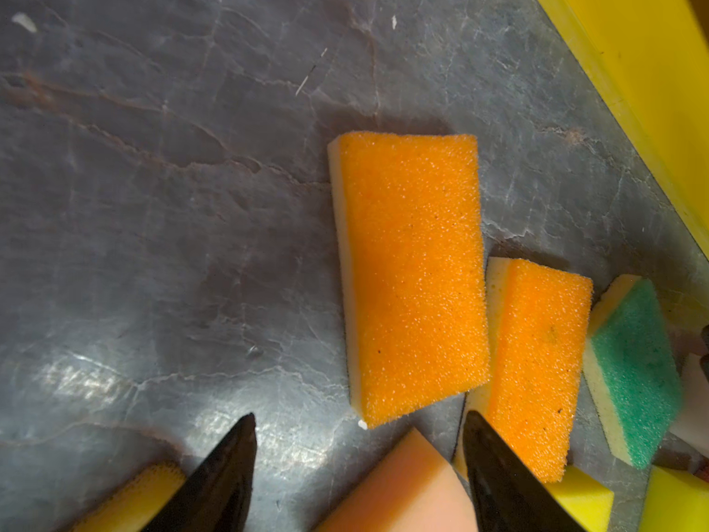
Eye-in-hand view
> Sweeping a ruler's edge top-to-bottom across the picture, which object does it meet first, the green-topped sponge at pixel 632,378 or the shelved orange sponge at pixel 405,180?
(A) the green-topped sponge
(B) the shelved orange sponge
B
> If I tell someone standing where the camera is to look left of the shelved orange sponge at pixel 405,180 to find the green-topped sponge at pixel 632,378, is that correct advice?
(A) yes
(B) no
B
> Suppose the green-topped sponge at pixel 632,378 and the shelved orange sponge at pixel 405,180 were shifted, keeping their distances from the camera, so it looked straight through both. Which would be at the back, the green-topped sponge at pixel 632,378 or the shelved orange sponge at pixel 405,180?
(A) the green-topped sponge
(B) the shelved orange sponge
A
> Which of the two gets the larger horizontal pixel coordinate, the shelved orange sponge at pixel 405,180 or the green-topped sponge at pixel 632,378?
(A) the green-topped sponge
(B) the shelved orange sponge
A
